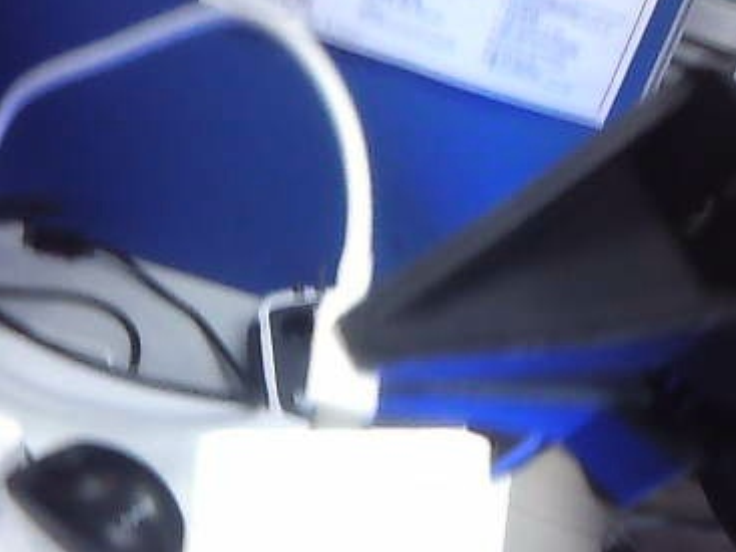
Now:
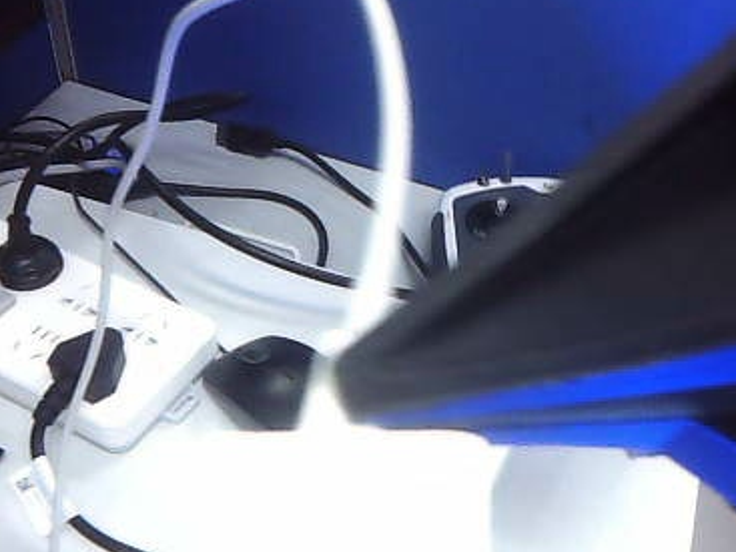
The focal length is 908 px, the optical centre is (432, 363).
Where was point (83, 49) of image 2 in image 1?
out of view
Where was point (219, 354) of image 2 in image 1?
[26, 460]
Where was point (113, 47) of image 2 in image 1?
out of view
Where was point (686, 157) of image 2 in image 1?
moved
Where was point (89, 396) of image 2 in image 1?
out of view
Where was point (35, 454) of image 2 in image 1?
out of view
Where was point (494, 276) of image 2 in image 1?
moved
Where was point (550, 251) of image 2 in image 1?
moved
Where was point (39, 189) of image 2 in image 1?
out of view
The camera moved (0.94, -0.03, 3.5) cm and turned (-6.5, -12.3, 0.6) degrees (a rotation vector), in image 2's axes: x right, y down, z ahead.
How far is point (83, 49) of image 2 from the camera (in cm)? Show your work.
In image 1: out of view, so can't triangulate
Depth by eye ≈ 80.5 cm
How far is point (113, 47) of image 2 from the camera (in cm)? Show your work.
In image 1: out of view, so can't triangulate
Depth by eye ≈ 79.2 cm
